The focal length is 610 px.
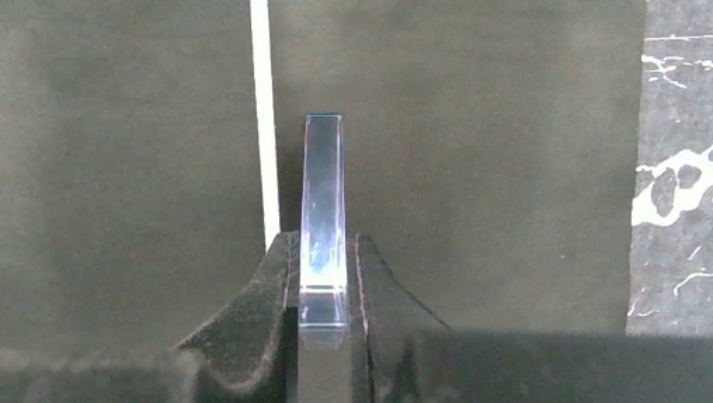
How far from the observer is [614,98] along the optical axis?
0.648ft

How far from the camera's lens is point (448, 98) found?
0.183m

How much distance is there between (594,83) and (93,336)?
171 mm

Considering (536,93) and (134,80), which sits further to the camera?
(536,93)

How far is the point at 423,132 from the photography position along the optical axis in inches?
7.25

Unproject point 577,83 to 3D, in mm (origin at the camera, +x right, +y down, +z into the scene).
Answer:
(70, -37, 193)

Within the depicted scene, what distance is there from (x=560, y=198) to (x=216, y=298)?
114 mm

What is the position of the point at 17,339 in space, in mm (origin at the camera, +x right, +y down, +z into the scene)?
(-95, 39, 169)

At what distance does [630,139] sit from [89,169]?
16.9cm

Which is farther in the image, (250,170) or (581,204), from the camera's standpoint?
(581,204)

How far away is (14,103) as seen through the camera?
0.154 m

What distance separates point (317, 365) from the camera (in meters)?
0.193

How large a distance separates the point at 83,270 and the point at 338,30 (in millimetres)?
98

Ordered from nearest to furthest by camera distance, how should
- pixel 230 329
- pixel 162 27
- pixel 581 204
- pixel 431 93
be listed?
pixel 230 329
pixel 162 27
pixel 431 93
pixel 581 204

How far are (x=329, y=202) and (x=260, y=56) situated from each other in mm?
54

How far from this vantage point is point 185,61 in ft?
0.531

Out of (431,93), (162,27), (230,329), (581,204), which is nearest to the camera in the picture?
(230,329)

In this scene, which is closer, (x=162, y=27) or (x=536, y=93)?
(x=162, y=27)

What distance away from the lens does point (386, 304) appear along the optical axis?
98mm

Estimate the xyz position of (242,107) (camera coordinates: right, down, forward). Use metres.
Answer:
(-0.032, -0.026, 0.169)

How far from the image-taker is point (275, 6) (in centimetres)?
16.4

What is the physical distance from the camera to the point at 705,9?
0.651ft

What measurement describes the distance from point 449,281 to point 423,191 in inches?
1.25
